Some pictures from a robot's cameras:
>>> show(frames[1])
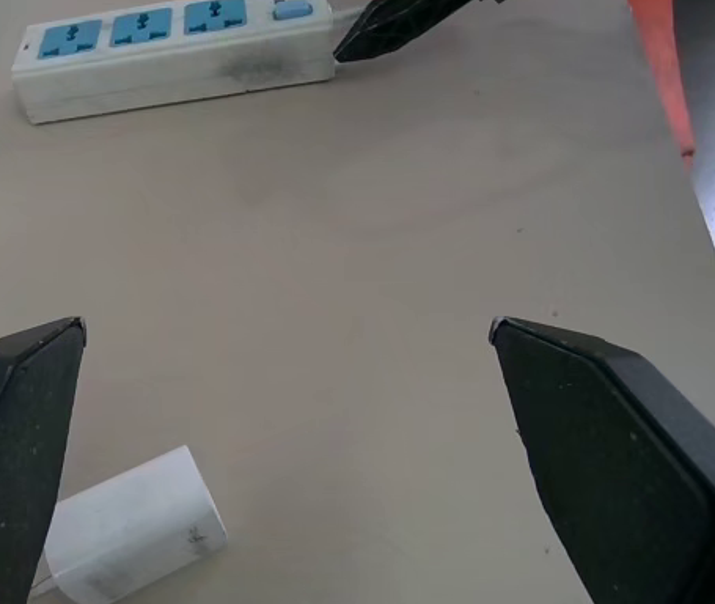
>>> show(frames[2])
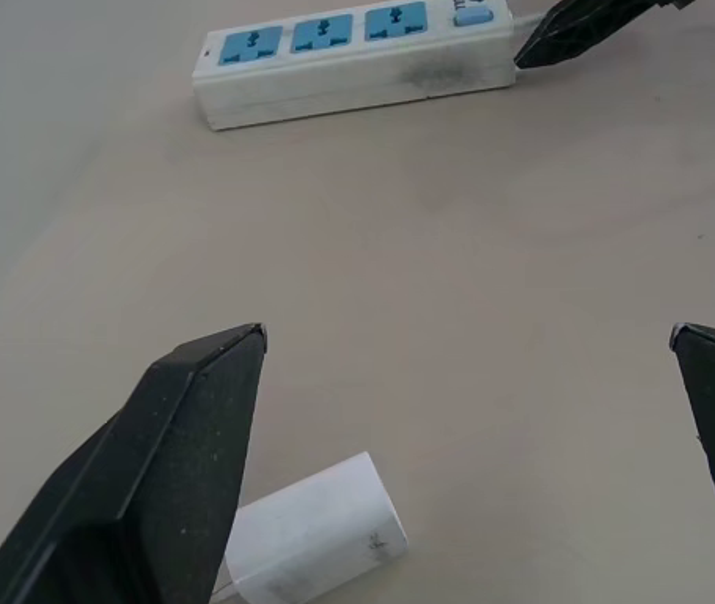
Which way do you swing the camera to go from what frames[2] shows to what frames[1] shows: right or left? Right
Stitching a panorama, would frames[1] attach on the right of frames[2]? Yes
